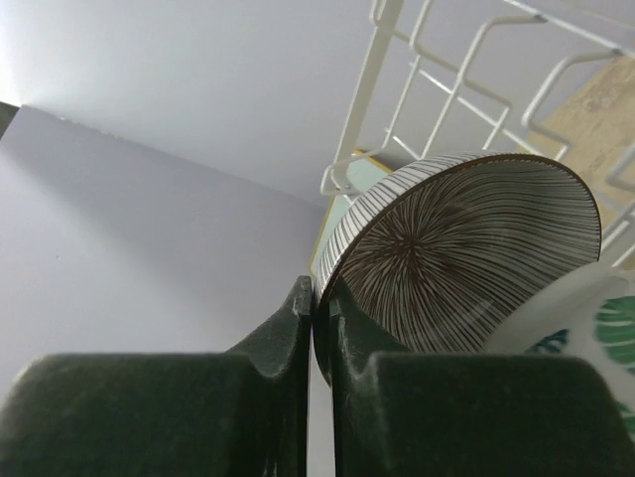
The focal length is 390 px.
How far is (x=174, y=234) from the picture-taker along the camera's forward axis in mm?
817

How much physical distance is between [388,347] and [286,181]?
74.9 centimetres

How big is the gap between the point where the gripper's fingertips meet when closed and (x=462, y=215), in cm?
7.2

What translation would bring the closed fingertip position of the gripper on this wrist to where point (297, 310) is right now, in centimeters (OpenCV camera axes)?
(-0.6, 0.2, -4.3)

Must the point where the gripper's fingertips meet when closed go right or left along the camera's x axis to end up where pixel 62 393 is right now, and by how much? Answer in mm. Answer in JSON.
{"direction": "left", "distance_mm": 21}

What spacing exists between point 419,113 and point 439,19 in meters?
0.140

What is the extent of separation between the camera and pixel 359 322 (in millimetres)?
98

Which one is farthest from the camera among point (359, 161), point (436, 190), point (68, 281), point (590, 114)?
point (68, 281)

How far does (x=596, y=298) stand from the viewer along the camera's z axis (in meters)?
0.102

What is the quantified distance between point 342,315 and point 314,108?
512mm

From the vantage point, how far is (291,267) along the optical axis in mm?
821

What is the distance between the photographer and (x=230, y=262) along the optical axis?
81.2 cm

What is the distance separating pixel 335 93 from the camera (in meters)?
0.523

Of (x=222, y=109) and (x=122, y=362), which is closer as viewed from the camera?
(x=122, y=362)

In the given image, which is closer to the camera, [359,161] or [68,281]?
[359,161]

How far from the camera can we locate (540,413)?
32mm

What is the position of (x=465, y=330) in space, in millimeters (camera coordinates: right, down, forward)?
(68, 41, 185)

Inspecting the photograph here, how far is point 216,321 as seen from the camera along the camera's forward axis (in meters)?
0.777

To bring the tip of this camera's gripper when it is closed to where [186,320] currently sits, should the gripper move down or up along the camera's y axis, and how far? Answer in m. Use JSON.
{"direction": "down", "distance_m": 0.136}

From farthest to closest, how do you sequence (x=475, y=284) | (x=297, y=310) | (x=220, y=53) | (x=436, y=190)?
(x=220, y=53), (x=475, y=284), (x=436, y=190), (x=297, y=310)

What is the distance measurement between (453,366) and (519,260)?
0.162 metres

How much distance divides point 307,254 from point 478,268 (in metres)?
0.657

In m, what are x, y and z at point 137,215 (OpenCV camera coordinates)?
(-0.395, -0.061, 0.821)

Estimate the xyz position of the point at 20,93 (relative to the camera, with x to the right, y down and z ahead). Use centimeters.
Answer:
(-64.3, -31.7, 81.4)

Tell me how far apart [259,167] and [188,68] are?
0.830ft

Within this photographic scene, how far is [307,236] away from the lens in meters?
0.843

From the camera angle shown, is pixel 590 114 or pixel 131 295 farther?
pixel 131 295
